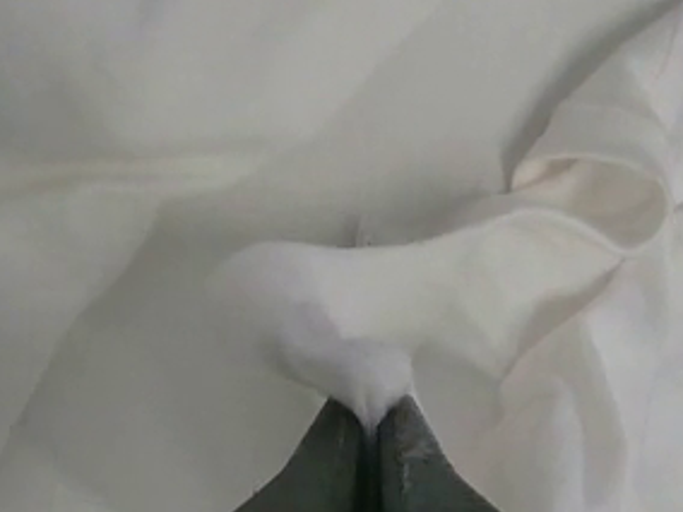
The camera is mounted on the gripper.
How far are the surface at column 381, row 157 and the surface at column 506, row 18 from each other? (Unit: meters)
about 0.068 m
Work out how far the surface at column 135, row 123 is from the camera's viewpoint. (Unit: meters)
about 0.176 m
the surface at column 657, row 316 further than 0.47 m from cam
no
Estimate how far from the lens the surface at column 381, row 157 is. (Unit: meters)
about 0.241 m
Work out whether the surface at column 272, row 496 or the surface at column 85, row 292 is the more distant one.
the surface at column 85, row 292
How far away from the viewer does the surface at column 15, row 337 sit? (Unit: meters)
about 0.172 m
Can you measure the surface at column 272, row 496 to the surface at column 85, row 292? (Unit: meters)
about 0.094 m
